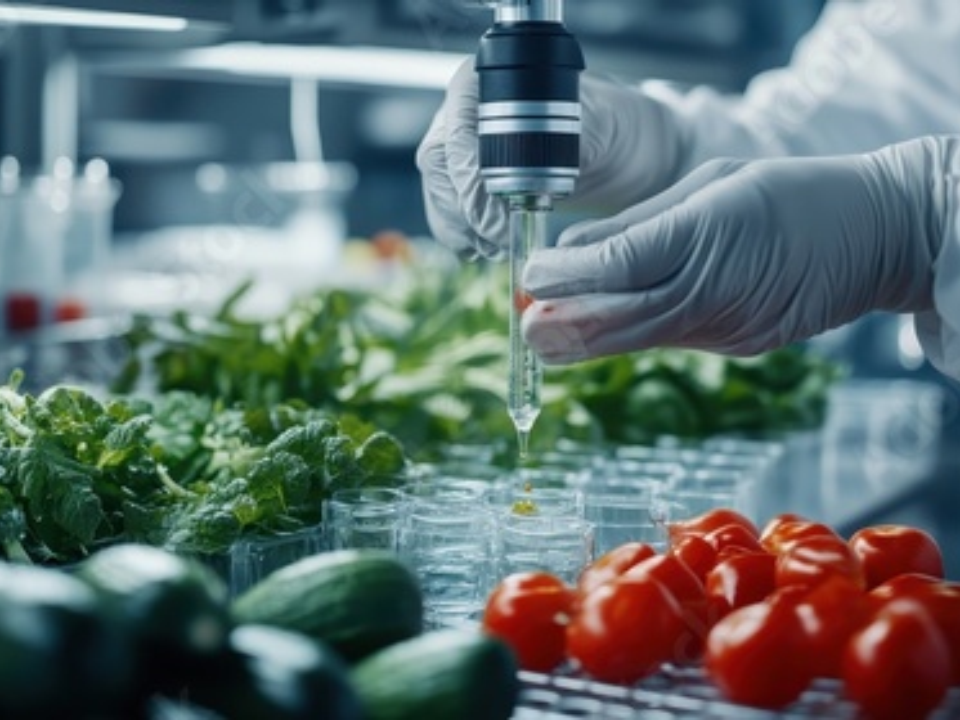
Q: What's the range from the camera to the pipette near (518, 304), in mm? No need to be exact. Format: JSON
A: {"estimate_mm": 1048}
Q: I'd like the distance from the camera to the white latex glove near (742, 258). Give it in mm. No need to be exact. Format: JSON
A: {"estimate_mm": 1051}
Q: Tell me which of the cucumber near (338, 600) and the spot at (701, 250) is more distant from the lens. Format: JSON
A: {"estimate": "spot at (701, 250)"}
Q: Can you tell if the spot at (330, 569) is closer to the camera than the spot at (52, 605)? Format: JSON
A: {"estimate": false}
